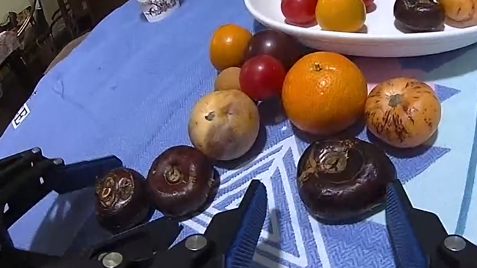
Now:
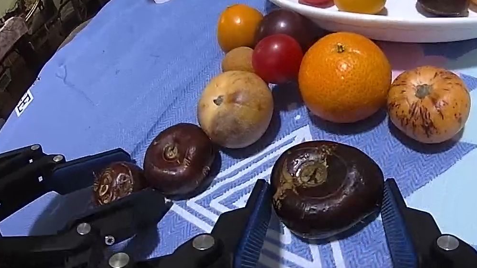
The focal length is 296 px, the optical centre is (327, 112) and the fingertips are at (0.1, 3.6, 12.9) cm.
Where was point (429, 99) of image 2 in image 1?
[400, 107]
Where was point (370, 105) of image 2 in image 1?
[349, 115]
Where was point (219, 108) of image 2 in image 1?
[212, 122]
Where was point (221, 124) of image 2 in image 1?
[216, 134]
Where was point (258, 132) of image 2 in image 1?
[249, 143]
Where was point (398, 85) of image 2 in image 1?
[373, 96]
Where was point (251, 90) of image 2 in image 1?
[243, 101]
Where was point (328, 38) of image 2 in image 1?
[308, 58]
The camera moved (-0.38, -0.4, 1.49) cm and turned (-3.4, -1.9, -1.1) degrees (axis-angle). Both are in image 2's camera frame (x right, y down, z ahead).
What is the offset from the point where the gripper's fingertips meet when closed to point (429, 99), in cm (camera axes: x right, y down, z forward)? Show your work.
Match in image 1: (400, 107)
Lens distortion: too large to triangulate
Depth ≈ 12.8 cm
Right of the camera ≈ 4.6 cm
Down from the camera ≈ -0.6 cm
From the fingertips = (right, down, depth) - fingertips = (4.6, -0.6, 12.8) - (0.1, 3.6, 12.9) = (4.5, -4.2, -0.1) cm
Between the fingers? no
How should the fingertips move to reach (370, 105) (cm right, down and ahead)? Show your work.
Match in image 1: (349, 115)
Lens distortion: small
Without the rotation = (349, 115) rotated by (3.4, 1.9, 1.1) degrees = (359, 98)
Shift in x = 359 - 370 = -11 px
Pixels from centre = 359 - 327 = 32 px
Depth = (focal length · move right - pixels from centre · move ahead) / shift = (296 · (-0.38) - 32 · 1.49) / (-11) = (-112.48 - 47.68) / (-11) = -160.16 / (-11) = 14.6 cm
Right of the camera = (x - centre x) · depth / focal length = (370 - 327) · 14.6 / 296 = 2.1 cm
Down from the camera = (y - centre y) · depth / focal length = (105 - 112) · 14.6 / 296 = -0.3 cm
From the fingertips = (right, down, depth) - fingertips = (2.1, -0.3, 14.6) - (0.1, 3.6, 12.9) = (2.0, -3.9, 1.7) cm
Between the fingers? no
